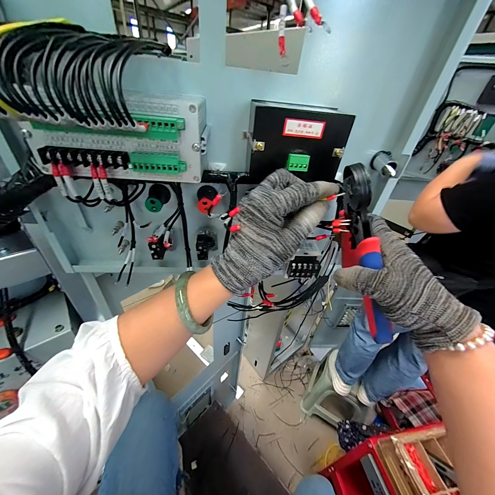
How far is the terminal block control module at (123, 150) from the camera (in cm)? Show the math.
Edges: (19, 125), (209, 138)
Physical size ~ 16.5 cm
Size in pixels = sqrt((209 - 19)**2 + (138 - 125)**2) = 190 px
Focal length ~ 220 px
Distance from the camera = focal length * physical size / size in pixels = 220 * 16.5 / 190 = 19.1 cm
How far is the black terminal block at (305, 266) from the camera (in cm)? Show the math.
Edges: (287, 267), (320, 267)
Physical size ~ 4.7 cm
Size in pixels = 320 - 287 = 33 px
Distance from the camera = focal length * physical size / size in pixels = 220 * 4.7 / 33 = 31.3 cm
